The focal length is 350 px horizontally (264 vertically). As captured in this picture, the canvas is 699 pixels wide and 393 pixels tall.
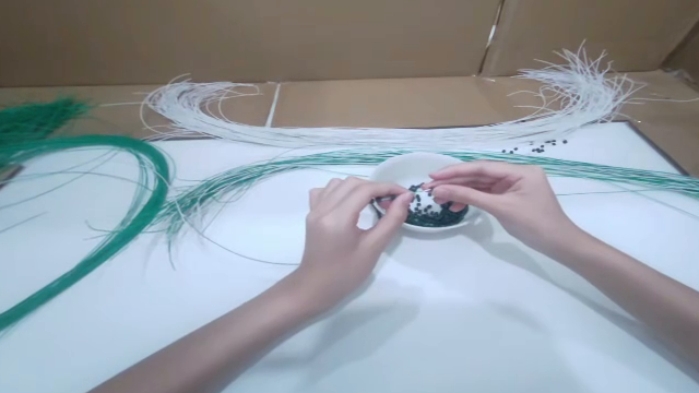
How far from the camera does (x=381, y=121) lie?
1.185 m

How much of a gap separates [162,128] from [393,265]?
0.379 metres

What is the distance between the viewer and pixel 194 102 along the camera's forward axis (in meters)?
0.493

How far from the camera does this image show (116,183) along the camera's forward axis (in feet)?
1.369

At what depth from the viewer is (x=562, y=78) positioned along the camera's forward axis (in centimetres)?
50.3

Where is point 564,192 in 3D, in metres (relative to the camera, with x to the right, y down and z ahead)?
(0.235, -0.005, 0.362)

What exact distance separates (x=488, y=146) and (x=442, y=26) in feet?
2.807

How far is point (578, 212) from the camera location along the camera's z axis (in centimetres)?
33.5

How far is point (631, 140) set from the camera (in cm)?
41.4

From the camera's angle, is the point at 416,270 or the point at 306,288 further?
the point at 416,270

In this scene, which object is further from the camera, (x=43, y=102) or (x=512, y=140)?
(x=43, y=102)

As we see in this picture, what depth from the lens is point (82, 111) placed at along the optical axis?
1.638 ft

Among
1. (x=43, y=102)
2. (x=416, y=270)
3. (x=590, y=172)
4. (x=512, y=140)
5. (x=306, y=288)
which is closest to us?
(x=306, y=288)

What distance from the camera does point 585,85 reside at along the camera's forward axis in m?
0.448

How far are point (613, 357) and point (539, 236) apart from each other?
13.9cm

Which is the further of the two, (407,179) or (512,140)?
(512,140)

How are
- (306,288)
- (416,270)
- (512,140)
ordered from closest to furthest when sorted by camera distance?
1. (306,288)
2. (416,270)
3. (512,140)

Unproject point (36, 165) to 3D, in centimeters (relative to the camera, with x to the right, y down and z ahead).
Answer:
(-36.6, -5.3, 44.6)

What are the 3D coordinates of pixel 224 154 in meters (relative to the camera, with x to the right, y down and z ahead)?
(-0.153, -0.071, 0.439)

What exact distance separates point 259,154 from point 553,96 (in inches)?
17.39

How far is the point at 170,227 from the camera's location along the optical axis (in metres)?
0.369

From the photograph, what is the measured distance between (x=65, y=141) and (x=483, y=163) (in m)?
0.507

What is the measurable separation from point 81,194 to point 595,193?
557 mm
